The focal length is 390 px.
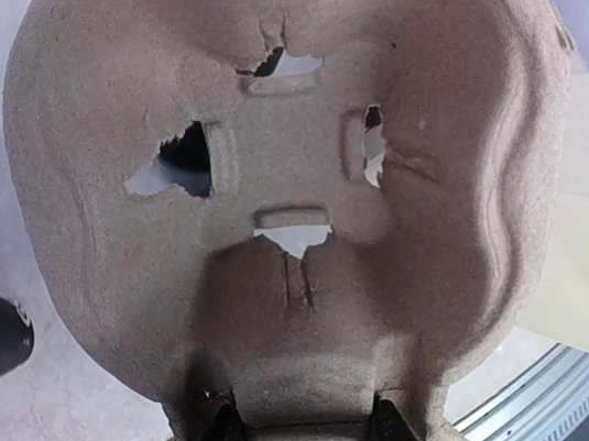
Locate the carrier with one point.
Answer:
[288,183]

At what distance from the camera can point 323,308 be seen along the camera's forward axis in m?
0.09

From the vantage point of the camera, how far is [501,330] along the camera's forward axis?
2.77 inches

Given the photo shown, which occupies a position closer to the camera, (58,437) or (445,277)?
(445,277)

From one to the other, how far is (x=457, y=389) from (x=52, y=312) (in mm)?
404

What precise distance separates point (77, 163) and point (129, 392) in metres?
0.30

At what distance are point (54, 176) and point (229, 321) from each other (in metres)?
0.05

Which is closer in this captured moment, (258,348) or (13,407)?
(258,348)

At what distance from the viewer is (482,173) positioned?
0.07 m

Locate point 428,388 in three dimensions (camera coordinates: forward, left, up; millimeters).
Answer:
(78, -30, -38)

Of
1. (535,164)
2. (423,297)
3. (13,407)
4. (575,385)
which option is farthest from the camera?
(575,385)

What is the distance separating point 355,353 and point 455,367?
2.2 centimetres

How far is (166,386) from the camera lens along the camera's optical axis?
0.08 m

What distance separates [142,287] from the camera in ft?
0.27

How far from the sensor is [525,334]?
0.38m

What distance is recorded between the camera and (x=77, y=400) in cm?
28.9

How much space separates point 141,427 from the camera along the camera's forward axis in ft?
0.97

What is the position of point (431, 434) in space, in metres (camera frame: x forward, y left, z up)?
(0.078, -0.032, -0.050)
